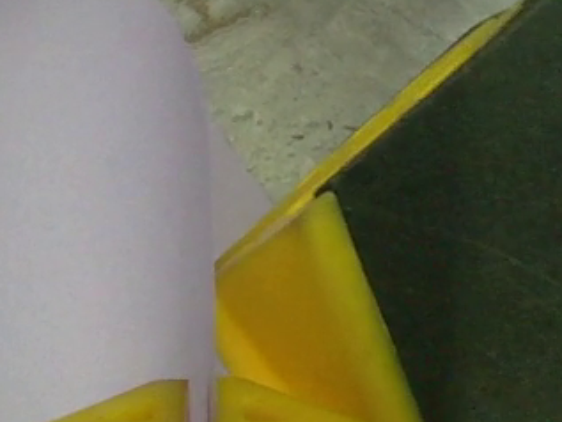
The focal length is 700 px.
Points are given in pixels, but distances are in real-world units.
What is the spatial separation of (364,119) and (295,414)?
4.03 inches

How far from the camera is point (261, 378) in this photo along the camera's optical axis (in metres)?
0.103

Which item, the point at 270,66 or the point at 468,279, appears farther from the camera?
the point at 270,66

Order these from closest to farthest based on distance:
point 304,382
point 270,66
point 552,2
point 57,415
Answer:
point 552,2 < point 304,382 < point 57,415 < point 270,66

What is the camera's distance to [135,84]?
0.458 ft

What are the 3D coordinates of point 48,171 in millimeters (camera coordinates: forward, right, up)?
(129, -45, 8)

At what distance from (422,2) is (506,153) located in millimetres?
120

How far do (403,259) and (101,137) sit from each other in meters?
0.076

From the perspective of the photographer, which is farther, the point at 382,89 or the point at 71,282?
the point at 382,89

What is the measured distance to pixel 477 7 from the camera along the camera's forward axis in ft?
0.641

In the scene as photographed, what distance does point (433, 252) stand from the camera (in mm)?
80

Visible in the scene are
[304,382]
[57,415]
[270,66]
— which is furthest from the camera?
[270,66]

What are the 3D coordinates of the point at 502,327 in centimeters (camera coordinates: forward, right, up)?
(8.0, 2.3, -1.2)

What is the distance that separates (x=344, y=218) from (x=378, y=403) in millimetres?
22

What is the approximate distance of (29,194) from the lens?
12.7 cm

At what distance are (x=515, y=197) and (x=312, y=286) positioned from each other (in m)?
0.025

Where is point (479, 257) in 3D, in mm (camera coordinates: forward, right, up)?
(79, 21, -5)

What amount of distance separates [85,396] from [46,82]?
0.199 ft

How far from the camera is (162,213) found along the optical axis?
141mm

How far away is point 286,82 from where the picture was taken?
160 millimetres

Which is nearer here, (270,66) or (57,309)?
(57,309)

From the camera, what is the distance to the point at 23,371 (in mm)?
125

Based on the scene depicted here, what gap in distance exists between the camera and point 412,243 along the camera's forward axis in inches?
3.17
